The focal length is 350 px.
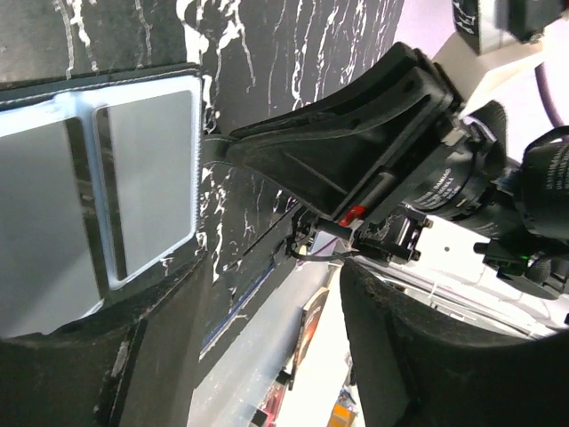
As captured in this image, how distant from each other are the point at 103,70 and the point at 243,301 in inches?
11.47

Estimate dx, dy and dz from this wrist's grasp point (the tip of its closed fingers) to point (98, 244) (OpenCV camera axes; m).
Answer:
(-0.080, -0.006, 0.008)

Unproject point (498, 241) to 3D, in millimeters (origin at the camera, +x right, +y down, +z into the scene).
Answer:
(161, 19, 252)

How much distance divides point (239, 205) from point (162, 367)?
0.676 ft

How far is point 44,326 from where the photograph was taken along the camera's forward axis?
0.487ft

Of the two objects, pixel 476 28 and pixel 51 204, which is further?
pixel 476 28

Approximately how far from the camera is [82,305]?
0.164 m

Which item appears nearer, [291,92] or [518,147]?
[291,92]

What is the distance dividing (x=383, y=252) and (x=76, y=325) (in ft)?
1.414

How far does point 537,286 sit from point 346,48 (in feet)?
0.968

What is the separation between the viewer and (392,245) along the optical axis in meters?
0.455

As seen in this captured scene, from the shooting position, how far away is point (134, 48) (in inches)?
5.59

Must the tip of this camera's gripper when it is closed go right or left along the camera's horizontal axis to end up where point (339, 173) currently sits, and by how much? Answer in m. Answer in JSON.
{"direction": "right", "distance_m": 0.039}

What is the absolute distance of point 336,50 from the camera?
35.7cm

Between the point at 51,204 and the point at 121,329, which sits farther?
the point at 51,204

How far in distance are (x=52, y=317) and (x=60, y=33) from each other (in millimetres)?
114

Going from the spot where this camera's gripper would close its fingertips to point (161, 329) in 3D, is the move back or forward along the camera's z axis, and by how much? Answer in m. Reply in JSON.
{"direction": "back", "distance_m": 0.065}

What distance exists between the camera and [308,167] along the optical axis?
0.214 m

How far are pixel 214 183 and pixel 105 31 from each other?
0.398 feet

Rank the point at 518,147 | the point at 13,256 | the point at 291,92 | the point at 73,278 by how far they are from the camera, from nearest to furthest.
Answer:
the point at 13,256 < the point at 73,278 < the point at 291,92 < the point at 518,147

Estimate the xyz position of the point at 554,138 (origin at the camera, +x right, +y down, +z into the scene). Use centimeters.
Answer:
(16.7, -4.7, 20.8)

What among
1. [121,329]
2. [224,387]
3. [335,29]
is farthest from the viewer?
[224,387]

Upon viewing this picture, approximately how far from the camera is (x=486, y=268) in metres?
0.438

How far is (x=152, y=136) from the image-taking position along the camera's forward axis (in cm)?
15.9

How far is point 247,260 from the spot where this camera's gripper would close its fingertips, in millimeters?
208

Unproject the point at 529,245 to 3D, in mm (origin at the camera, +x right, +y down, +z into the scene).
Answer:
(176, 20, 241)

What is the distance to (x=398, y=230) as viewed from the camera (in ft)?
1.501
